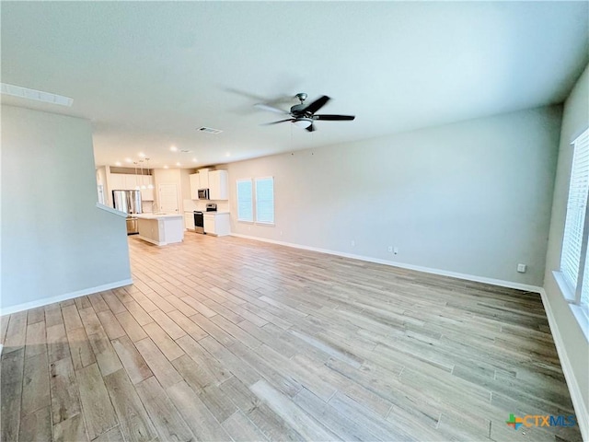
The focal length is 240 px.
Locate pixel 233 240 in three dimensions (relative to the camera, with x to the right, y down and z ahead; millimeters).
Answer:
(-1986, 642, 7746)

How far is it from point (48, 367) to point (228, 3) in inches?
124

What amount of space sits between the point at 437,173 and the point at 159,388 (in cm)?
476

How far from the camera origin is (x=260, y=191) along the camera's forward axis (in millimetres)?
7578

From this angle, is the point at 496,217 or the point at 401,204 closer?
the point at 496,217

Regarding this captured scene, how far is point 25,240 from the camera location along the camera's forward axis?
316 centimetres

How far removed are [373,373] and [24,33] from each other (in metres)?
3.62

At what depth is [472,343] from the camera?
233 cm

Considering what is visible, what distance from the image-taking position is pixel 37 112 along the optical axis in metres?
3.15

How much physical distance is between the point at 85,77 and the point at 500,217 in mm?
5563

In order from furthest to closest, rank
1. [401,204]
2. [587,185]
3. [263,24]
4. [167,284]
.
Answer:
[401,204], [167,284], [587,185], [263,24]

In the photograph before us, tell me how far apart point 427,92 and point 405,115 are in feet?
2.68

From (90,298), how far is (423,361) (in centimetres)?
431

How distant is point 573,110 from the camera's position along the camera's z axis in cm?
259

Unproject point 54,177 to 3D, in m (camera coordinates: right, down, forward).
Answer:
(-3.33, -0.61, 3.32)

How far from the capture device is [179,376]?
1.92 meters

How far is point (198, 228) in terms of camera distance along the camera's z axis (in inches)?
362

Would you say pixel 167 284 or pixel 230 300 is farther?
pixel 167 284

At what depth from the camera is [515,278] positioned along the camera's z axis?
3621 millimetres

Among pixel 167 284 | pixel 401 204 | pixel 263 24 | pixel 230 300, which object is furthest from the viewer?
pixel 401 204

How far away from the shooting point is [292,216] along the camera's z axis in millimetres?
6715

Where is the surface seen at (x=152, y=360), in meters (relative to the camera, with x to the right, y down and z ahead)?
(-1.25, 1.23, 2.10)

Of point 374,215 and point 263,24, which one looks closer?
point 263,24
